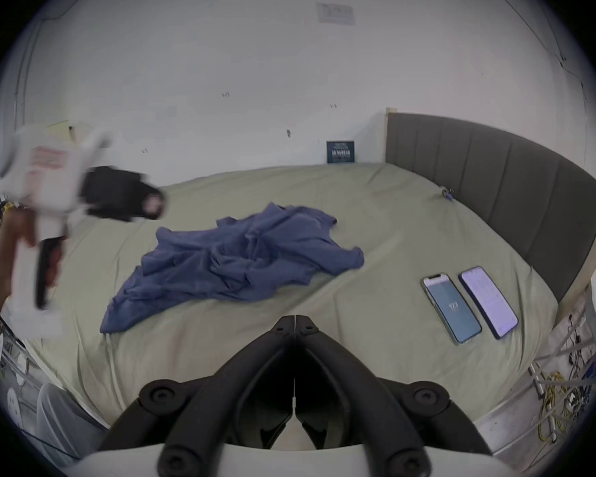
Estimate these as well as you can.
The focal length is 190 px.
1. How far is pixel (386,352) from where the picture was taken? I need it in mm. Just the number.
219
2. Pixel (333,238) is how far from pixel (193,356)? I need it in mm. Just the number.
359
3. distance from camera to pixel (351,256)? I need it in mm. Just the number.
324
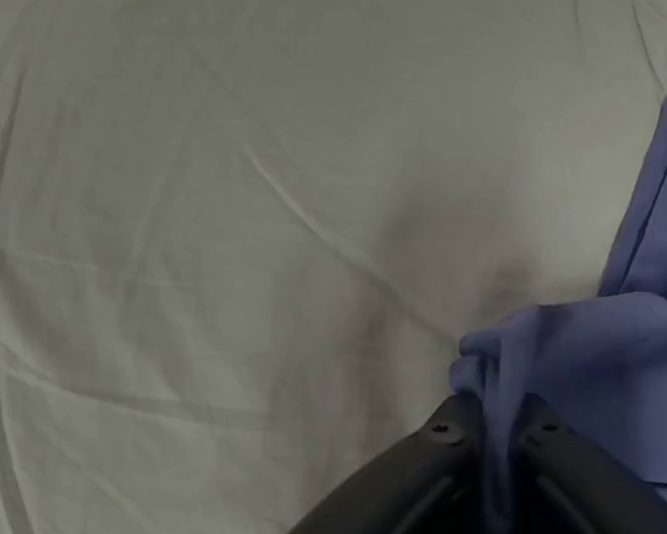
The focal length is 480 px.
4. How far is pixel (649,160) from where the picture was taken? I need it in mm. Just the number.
157
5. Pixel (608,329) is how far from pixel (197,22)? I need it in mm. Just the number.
251
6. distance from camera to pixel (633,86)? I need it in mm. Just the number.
174
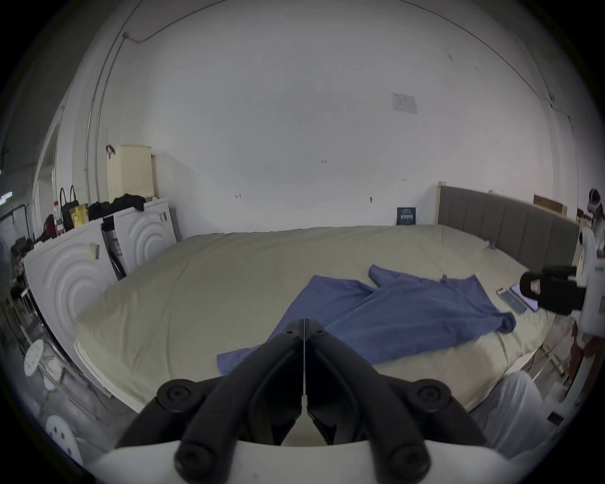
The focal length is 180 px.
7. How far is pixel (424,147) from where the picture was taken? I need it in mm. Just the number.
1077
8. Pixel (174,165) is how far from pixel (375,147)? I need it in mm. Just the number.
1615
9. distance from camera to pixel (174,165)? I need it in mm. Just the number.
1176
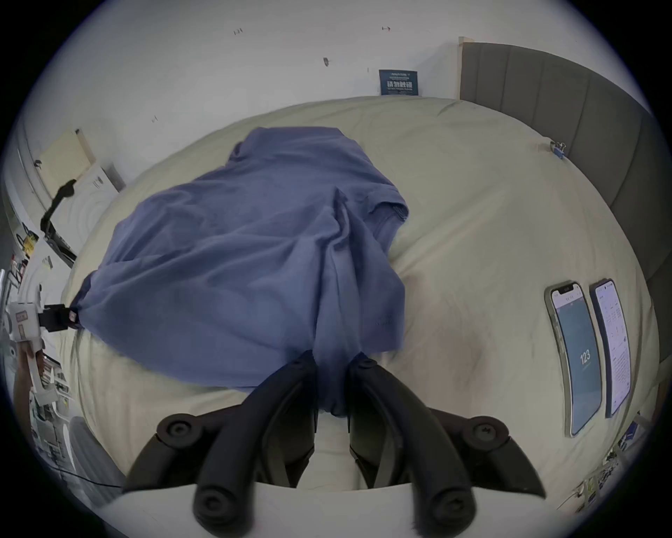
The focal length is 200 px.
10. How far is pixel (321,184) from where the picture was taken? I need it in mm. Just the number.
202
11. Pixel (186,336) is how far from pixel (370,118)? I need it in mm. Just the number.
475
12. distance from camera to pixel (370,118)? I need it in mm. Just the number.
340
